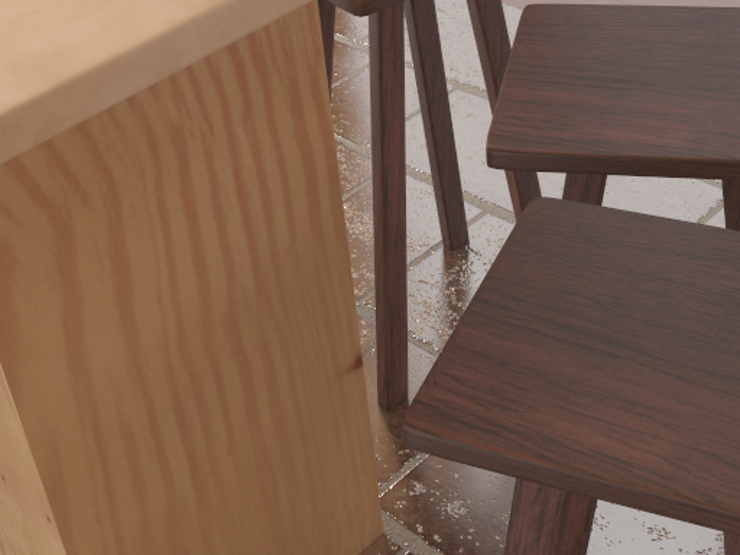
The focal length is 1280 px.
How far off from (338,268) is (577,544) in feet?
1.63

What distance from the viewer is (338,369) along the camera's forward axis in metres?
1.93

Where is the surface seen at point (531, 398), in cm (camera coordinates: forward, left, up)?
(121, -15, -11)

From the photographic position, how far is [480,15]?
216 centimetres

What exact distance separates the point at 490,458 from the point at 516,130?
0.54 m

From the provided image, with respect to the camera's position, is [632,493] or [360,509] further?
[360,509]

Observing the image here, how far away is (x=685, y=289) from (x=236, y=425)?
734 mm

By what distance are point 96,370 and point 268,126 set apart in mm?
371

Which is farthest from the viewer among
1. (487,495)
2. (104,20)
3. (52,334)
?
(487,495)

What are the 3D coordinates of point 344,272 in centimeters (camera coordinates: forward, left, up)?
(185, 4, 1)

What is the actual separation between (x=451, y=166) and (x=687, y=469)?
1.58 m

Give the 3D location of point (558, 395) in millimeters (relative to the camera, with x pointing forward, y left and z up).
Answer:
(1209, -176, -109)

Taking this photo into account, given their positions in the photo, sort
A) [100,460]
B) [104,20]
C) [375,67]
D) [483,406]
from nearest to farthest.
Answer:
[104,20] → [483,406] → [100,460] → [375,67]

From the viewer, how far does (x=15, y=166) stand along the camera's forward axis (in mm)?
1359

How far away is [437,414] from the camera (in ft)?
3.95

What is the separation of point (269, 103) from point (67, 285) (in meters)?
0.34

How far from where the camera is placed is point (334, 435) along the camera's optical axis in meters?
1.99

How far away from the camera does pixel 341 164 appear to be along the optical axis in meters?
3.11

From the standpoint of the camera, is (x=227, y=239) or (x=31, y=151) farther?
(x=227, y=239)

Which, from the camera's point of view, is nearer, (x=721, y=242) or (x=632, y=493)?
(x=632, y=493)

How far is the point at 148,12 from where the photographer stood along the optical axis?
1.02 meters

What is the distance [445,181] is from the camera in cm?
267

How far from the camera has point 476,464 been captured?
118cm
